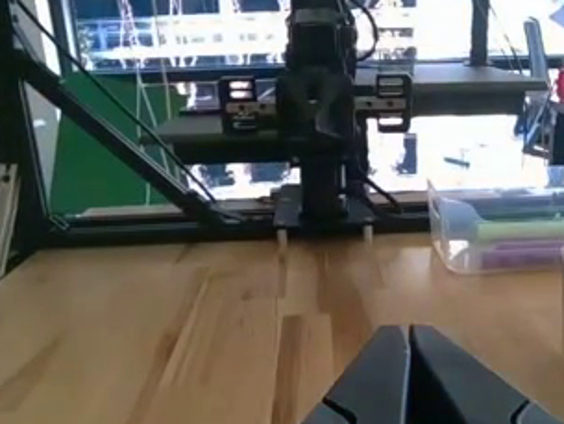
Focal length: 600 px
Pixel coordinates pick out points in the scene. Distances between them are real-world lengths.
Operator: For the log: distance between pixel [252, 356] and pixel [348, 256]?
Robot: Looks like 0.234 metres.
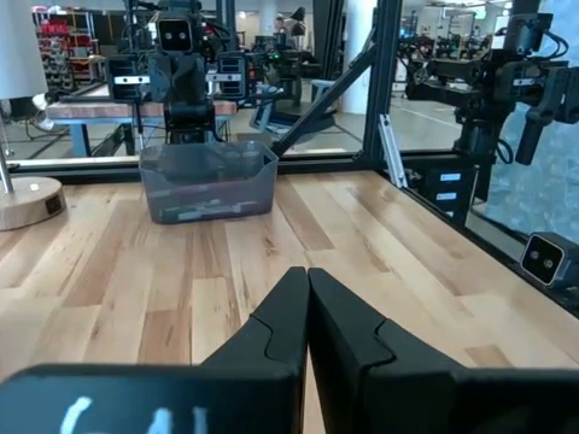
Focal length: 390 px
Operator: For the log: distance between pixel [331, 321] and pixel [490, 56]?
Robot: Looks like 0.850 metres.
